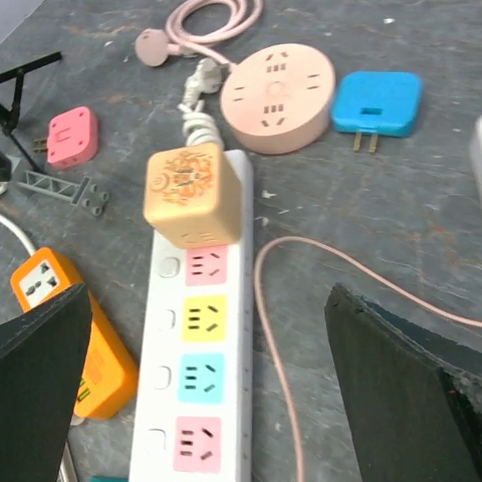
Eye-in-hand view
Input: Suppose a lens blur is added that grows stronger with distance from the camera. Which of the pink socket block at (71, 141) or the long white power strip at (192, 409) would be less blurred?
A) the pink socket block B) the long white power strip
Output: B
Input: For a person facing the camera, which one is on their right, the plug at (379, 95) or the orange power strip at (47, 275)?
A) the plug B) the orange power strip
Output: B
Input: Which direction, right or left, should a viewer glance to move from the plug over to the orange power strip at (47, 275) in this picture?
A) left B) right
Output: A
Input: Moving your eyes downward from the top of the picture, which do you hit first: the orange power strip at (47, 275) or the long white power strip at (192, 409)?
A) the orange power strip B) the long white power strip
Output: A
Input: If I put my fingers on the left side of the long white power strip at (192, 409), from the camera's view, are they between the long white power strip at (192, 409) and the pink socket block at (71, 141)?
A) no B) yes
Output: B
